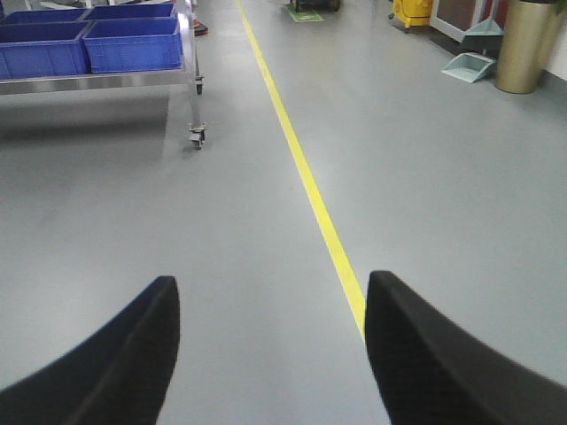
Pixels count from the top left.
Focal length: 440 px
- point (392, 339) or point (41, 124) farther away: point (41, 124)
- range to point (206, 408): 1.12 meters
- point (502, 113) depth estimate: 2.51 meters
- more remote of point (178, 177) and point (430, 63): point (430, 63)
- 3D dist point (553, 122) to point (392, 339): 2.79 meters
- line length point (206, 408) to point (41, 124): 1.99 meters
- distance camera to point (553, 122): 2.40 meters
- true distance point (430, 63) to point (178, 177): 2.18 meters
